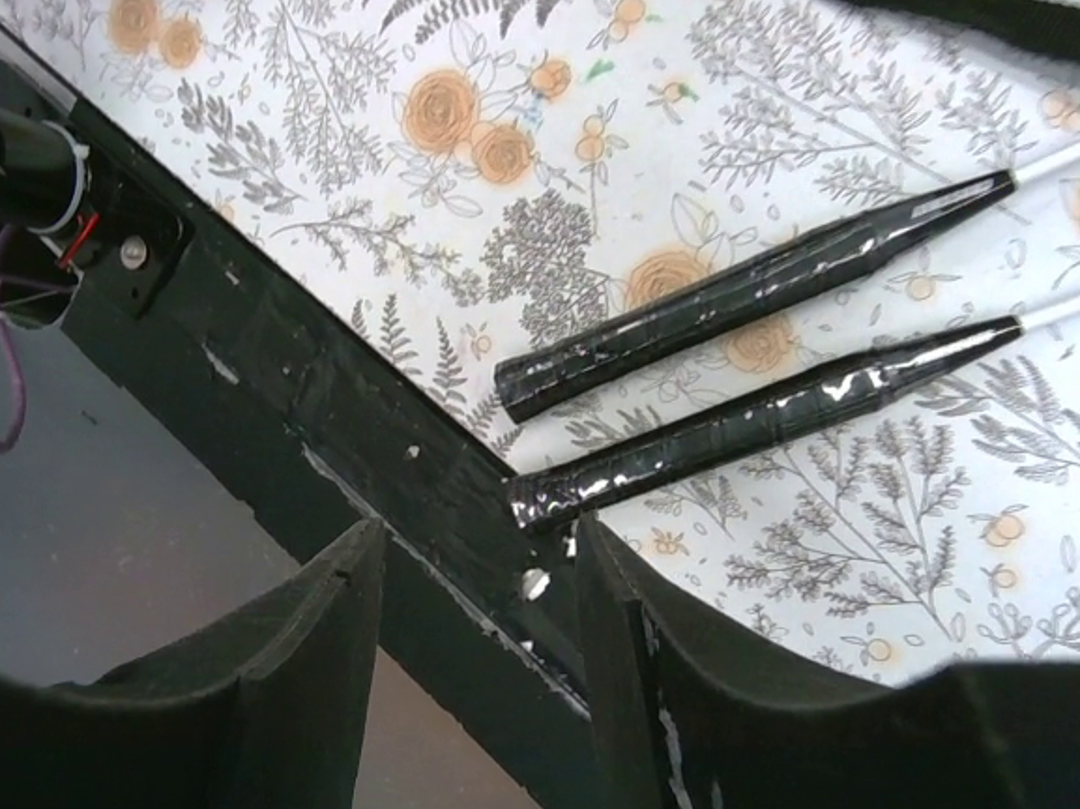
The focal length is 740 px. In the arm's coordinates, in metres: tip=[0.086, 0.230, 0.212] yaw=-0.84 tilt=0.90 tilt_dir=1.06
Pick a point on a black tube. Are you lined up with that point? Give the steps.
Black tube: at (841, 251)
Spot straight below the gripper: (644, 473)
Offset right in the picture: about 0.075 m
Offset up in the picture: about 0.086 m
Picture right, in the arm's axes = (cos(yaw), sin(yaw)) = (cos(-0.84), sin(-0.84)) = (0.667, -0.745)
Picture up, in the arm's axes = (-sin(yaw), cos(yaw)) = (0.745, 0.667)
Move = offset right * picture right + offset up * picture up = 0.075 * (0.667, -0.745) + 0.086 * (0.745, 0.667) = (0.114, 0.001) m
New position = tip + move = (0.086, 0.230) + (0.114, 0.001) = (0.200, 0.231) m
Distance to move = sqrt(0.114^2 + 0.001^2) = 0.114 m
Lined up (within 0.02 m)? 0.114 >= 0.02, so no
